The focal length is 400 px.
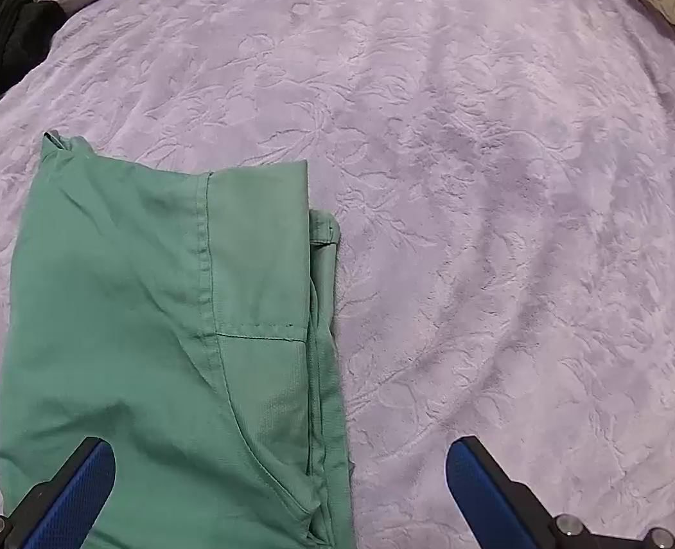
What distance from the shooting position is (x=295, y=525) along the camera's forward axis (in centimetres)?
18.0

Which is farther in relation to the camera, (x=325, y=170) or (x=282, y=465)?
(x=325, y=170)

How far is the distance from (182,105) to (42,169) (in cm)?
14.1

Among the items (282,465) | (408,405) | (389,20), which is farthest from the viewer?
(389,20)

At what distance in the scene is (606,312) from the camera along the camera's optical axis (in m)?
0.27

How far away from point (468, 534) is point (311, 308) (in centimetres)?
18.2

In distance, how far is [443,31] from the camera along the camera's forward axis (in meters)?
0.37

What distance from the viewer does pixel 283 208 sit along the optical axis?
0.24m

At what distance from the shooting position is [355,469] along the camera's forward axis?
0.22m

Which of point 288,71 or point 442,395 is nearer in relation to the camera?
point 442,395

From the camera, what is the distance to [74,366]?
19.8 centimetres

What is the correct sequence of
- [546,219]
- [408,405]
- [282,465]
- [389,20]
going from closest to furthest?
1. [282,465]
2. [408,405]
3. [546,219]
4. [389,20]

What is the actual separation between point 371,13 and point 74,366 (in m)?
0.45

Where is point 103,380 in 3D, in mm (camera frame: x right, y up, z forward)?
(-141, -62, 199)

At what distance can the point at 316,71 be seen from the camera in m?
0.34

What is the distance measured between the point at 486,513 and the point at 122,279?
0.23m

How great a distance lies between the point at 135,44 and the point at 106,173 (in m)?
0.23

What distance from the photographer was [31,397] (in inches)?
7.25

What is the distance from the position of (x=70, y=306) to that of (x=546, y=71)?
502mm

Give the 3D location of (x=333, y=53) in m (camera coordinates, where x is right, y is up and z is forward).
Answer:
(0.003, 0.224, 0.350)

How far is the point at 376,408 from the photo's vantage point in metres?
0.24

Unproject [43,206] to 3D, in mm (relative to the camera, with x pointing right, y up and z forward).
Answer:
(-223, 61, 236)

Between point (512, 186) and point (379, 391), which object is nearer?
point (379, 391)
